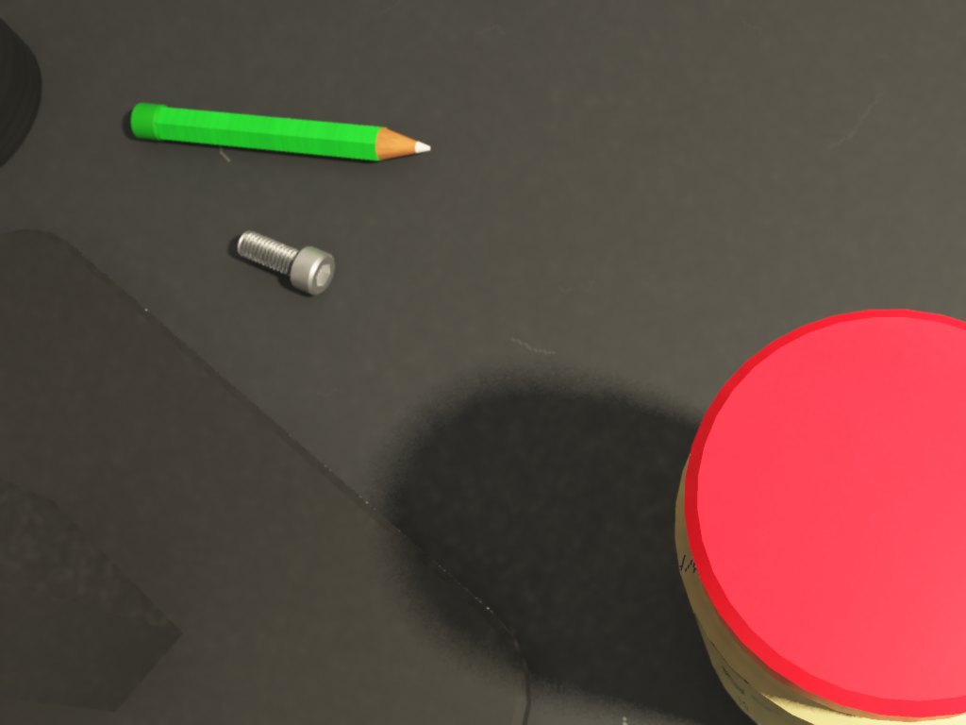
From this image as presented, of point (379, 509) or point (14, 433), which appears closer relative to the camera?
point (379, 509)

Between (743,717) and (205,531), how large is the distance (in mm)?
141

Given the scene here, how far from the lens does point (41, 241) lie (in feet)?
1.140

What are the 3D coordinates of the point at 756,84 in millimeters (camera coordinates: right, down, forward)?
(75, -77, 325)

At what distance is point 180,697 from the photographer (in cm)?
29.1

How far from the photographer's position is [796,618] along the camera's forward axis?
162 mm

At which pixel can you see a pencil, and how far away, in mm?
[270,133], 343 mm

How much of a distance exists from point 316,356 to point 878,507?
0.192 metres

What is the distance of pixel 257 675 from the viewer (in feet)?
0.947

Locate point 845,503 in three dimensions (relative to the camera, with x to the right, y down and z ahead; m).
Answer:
(0.051, 0.020, 0.166)

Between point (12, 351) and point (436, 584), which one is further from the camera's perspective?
point (12, 351)

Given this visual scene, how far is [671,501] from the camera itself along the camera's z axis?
0.955ft

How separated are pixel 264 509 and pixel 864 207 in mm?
174

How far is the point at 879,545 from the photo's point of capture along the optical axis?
0.163 m

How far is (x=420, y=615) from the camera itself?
0.935 ft

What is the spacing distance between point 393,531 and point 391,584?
0.045 ft

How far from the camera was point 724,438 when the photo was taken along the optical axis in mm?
173

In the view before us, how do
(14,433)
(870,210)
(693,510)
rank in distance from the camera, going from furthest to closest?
(14,433), (870,210), (693,510)
